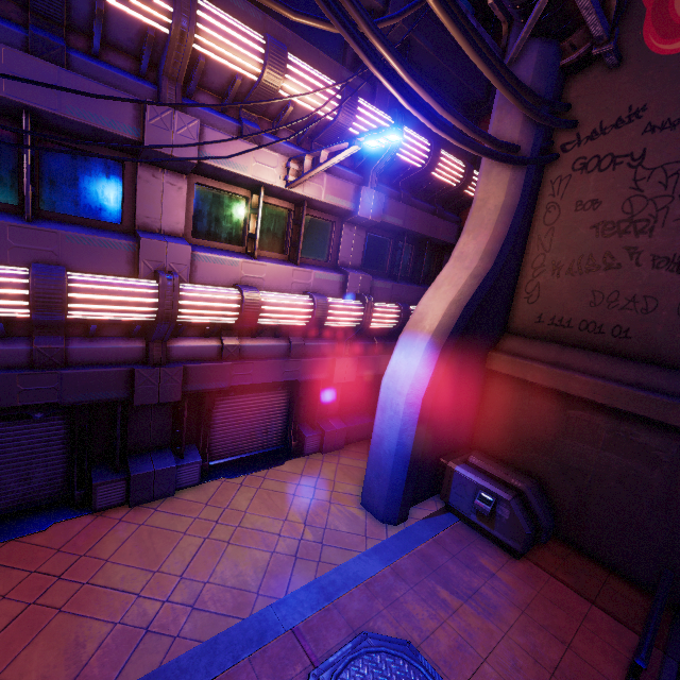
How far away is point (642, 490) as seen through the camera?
22.8ft

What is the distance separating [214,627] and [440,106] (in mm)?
8950

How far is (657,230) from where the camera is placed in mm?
7086

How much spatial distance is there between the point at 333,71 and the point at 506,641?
11554 millimetres

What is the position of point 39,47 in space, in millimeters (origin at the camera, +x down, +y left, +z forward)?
(-4298, 4407, 4992)

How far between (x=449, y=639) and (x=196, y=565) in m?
4.36

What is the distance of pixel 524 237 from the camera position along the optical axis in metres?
8.86

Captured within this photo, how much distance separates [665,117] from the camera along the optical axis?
6984 mm

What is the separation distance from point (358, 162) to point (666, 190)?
6821mm

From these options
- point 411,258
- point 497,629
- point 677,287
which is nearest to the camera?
point 497,629

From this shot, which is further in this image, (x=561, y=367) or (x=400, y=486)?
(x=561, y=367)

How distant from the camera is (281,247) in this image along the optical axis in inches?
344

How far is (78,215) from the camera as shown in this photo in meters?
6.10

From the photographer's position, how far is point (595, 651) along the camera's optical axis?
18.0 ft

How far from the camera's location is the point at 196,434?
8.27m

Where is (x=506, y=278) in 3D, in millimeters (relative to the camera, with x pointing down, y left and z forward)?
(-1575, -4287, 8766)

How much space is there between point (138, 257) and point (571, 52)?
10003mm

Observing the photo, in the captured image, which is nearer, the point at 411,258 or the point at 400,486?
the point at 400,486

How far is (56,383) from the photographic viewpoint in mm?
5891

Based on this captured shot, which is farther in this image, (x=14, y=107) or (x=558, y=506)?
(x=558, y=506)

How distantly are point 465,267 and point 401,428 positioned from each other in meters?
3.96

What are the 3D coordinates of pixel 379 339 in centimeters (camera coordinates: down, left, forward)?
(-2, -133, 1132)

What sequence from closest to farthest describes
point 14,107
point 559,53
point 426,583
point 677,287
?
1. point 14,107
2. point 426,583
3. point 677,287
4. point 559,53
